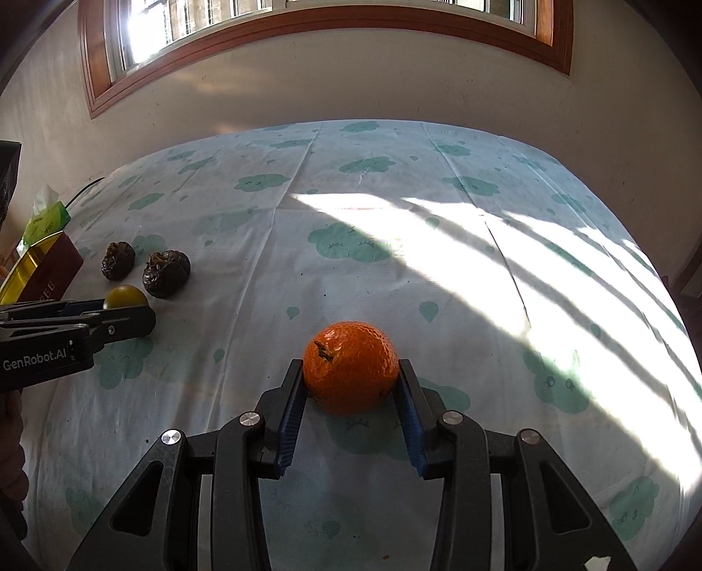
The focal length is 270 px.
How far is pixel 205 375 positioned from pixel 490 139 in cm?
53.9

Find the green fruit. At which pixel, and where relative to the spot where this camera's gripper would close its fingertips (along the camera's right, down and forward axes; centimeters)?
(125, 297), offset (-14.2, -3.7, -0.2)

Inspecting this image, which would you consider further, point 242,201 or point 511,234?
point 242,201

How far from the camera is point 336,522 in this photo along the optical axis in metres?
0.083

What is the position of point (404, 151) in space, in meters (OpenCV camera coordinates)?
(0.074, -0.195, 0.315)

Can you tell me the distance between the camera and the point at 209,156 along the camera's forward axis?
359 mm

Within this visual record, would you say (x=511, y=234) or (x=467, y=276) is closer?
(x=467, y=276)

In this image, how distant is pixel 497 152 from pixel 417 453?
1.479 ft

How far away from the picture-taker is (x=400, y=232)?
0.198 meters

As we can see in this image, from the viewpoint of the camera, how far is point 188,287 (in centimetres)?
17.1

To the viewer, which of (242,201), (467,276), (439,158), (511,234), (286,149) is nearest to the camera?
(467,276)

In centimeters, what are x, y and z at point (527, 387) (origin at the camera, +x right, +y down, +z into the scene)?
(9.6, 4.8, 11.6)

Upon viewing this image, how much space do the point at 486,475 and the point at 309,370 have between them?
0.240 feet

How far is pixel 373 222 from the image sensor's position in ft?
0.677

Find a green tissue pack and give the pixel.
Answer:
(45, 215)

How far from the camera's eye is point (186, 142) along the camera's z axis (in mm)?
619

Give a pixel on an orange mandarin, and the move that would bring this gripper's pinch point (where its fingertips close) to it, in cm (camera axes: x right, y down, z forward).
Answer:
(351, 366), offset (0.0, -1.2, -3.3)

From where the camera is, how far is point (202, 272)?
7.07 inches

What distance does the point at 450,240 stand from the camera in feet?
0.627

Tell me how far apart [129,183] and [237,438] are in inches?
21.58
